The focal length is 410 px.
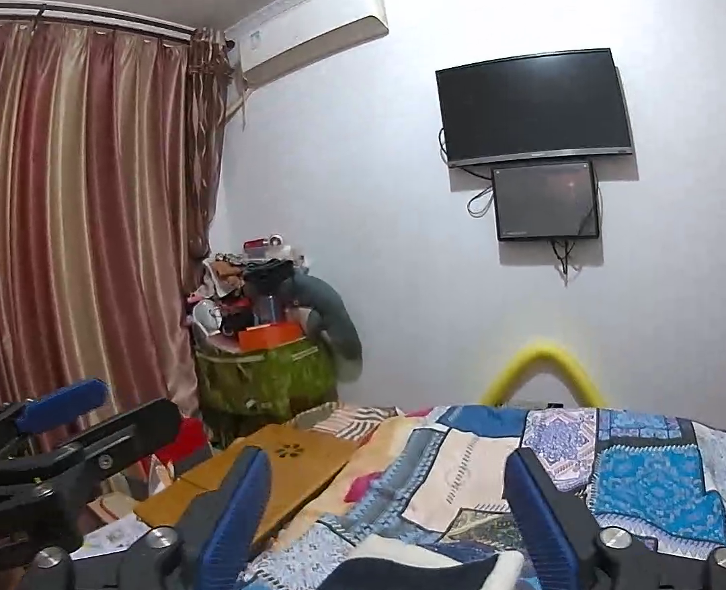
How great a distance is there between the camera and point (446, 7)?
154.4 centimetres

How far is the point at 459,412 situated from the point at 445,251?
2.903 feet

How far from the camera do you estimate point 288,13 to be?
5.955 feet

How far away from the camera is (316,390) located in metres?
1.898

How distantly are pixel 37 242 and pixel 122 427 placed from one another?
67.80 inches

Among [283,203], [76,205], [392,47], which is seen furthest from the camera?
[283,203]

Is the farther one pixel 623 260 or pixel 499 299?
pixel 499 299

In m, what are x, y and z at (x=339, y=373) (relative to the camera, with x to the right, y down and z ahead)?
(-0.119, 0.399, 2.085)

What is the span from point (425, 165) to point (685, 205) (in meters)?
1.079

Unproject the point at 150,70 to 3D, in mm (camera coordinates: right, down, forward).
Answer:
(-1154, -1262, 1818)

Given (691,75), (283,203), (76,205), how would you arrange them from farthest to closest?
(283,203) → (76,205) → (691,75)

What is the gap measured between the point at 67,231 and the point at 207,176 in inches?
35.42

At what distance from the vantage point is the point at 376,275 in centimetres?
190.6

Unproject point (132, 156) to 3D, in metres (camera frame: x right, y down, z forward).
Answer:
(-1.133, -0.715, 1.749)

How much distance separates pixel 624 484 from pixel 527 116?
4.335 feet

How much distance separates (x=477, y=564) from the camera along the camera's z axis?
346mm

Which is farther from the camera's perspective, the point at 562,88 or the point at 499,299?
the point at 499,299

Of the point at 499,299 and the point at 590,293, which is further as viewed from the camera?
the point at 499,299

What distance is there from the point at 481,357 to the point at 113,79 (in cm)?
222.3

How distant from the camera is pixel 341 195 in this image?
194.8 centimetres

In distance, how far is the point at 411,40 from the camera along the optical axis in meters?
1.657

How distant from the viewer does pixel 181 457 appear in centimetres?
109.1

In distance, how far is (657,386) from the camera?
131.3cm
